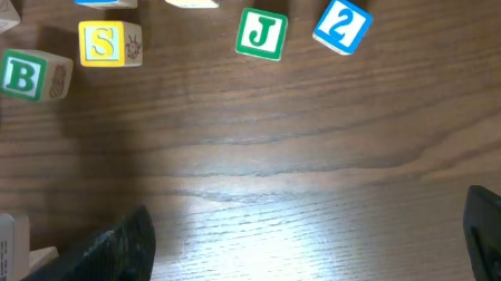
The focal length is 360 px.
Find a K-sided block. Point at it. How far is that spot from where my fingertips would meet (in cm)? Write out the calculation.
Where the fingertips would meet: pixel (296, 225), depth ~ 9.5 cm
K-sided block: pixel (36, 71), depth ~ 24.0 cm
Ahead = object depth - fingertip depth = 24.0 - 9.5 = 14.5 cm
Right of the fingertips ~ -17.4 cm
Down from the fingertips ~ -4.9 cm
Distance = sqrt(ahead**2 + right**2 + down**2) = sqrt(14.5**2 + (-17.4)**2 + (-4.9)**2) = 23.2 cm
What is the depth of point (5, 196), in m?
0.28
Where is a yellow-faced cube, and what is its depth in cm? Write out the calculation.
Position in the image: (111, 38)
Opposite edges: (111, 21), (111, 66)
Size in the image = 66 - 21 = 45 px
Real size ~ 2.9 cm
Depth = focal length * real size / size in the image = 360 * 2.9 / 45 = 23.2 cm
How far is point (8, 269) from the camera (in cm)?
18.8
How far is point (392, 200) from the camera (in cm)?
28.1
